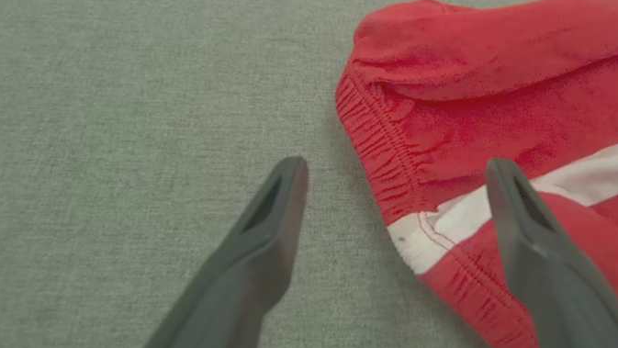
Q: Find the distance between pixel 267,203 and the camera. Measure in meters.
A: 0.096 m
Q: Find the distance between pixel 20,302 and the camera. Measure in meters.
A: 0.159 m
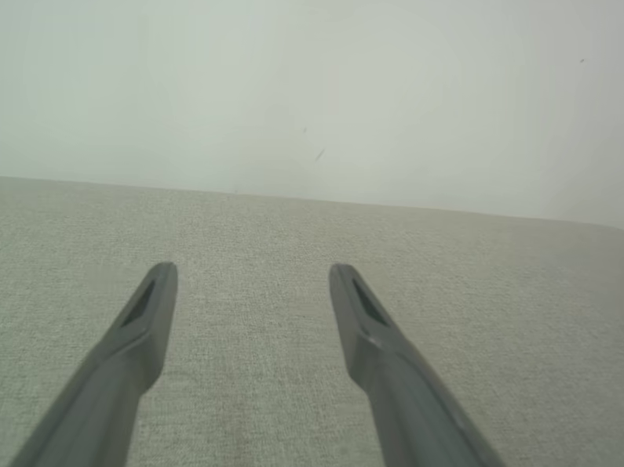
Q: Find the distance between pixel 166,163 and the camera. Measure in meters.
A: 0.546 m
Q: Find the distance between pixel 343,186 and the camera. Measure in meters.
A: 0.655 m
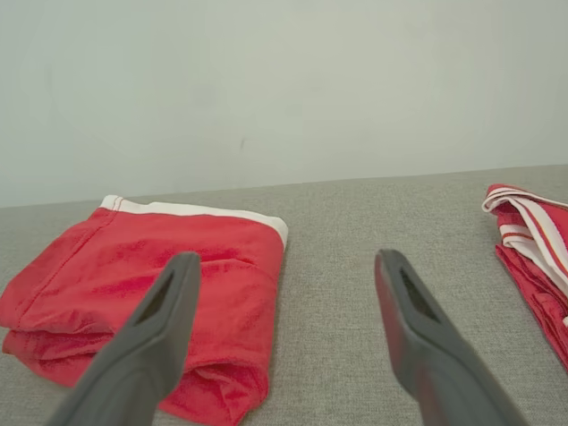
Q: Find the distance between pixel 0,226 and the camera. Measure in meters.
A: 0.490 m
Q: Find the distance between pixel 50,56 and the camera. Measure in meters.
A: 0.661 m
